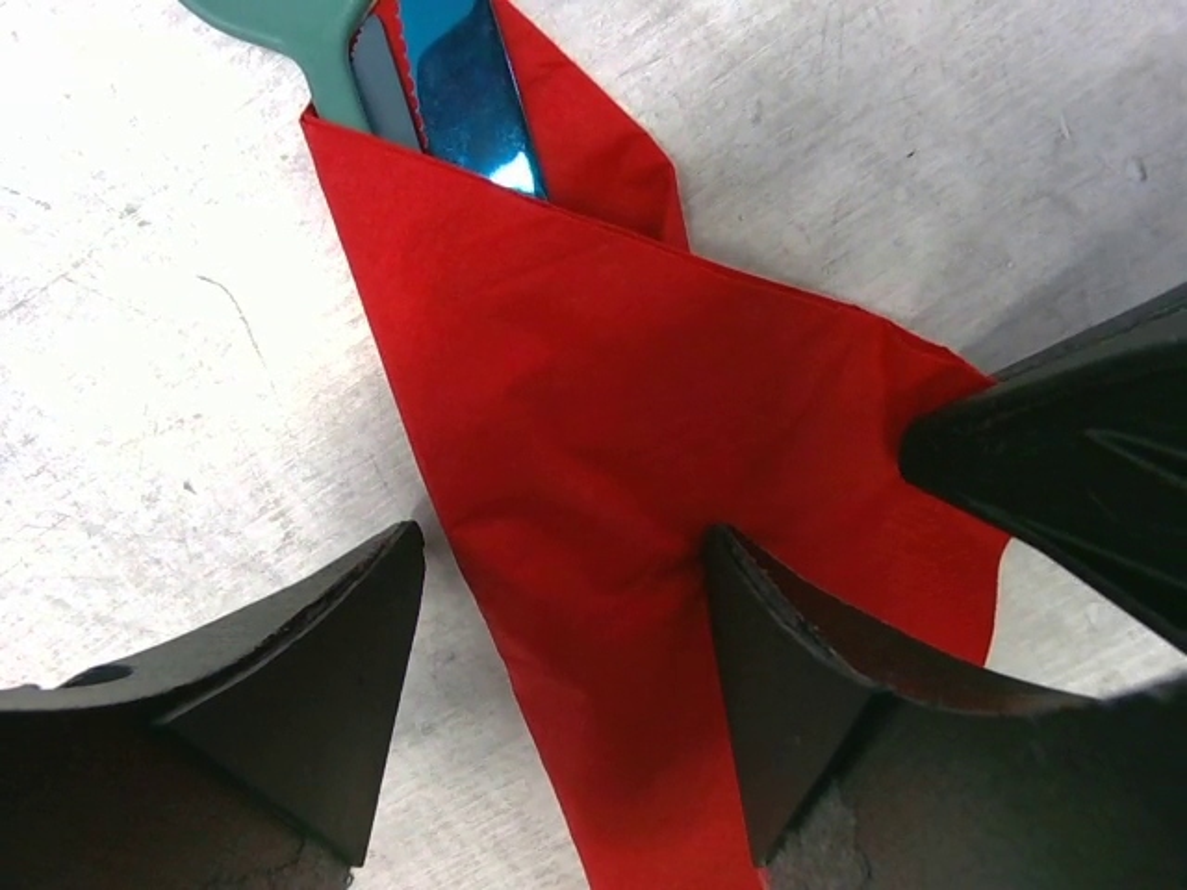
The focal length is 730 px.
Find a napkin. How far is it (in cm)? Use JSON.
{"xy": [612, 394], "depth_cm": 13.7}
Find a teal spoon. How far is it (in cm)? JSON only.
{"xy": [310, 32], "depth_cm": 12.1}
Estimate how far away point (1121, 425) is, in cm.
10.3
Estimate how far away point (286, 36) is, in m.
0.121
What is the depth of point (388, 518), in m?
0.152
